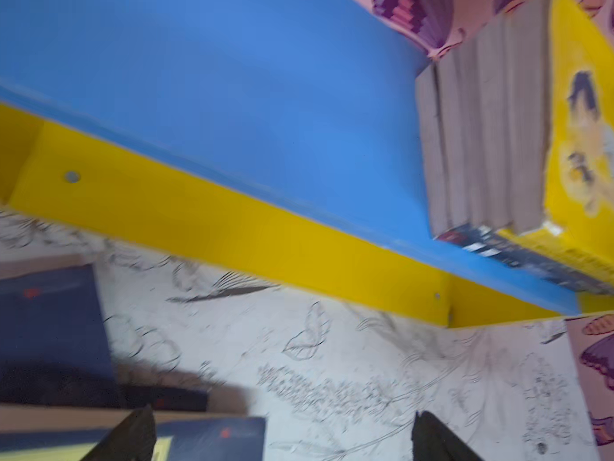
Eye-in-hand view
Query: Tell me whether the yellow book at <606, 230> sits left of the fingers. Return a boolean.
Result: False
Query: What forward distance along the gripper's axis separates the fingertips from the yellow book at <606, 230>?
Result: 108 mm
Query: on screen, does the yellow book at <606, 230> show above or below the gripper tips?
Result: Above
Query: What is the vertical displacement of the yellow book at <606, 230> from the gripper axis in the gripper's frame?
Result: 20 mm up
